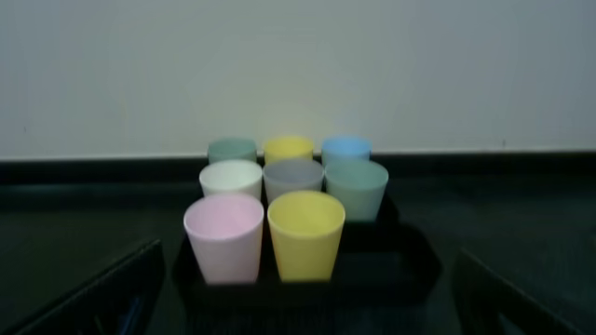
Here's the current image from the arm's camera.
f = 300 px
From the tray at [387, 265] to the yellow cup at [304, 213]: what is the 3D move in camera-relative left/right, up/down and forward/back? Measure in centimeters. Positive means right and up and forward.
-9.6, 6.4, -2.3
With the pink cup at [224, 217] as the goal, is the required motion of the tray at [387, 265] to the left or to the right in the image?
left
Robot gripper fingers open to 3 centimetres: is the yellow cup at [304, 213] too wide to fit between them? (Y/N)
Y.
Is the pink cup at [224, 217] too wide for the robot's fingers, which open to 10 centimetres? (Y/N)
N.
